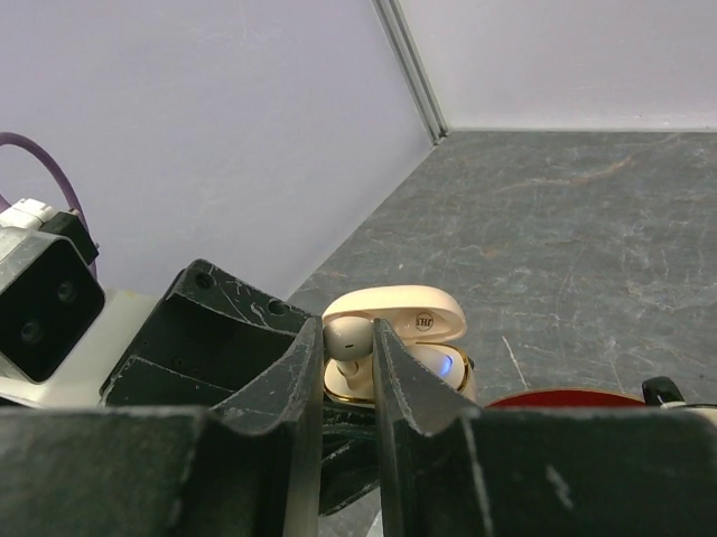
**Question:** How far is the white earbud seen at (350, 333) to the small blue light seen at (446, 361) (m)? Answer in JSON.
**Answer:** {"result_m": 0.033}

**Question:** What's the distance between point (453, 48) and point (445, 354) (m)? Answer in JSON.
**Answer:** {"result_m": 0.735}

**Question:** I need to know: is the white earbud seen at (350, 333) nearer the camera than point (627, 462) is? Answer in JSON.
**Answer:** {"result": false}

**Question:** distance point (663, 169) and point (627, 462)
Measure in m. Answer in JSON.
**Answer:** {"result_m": 0.617}

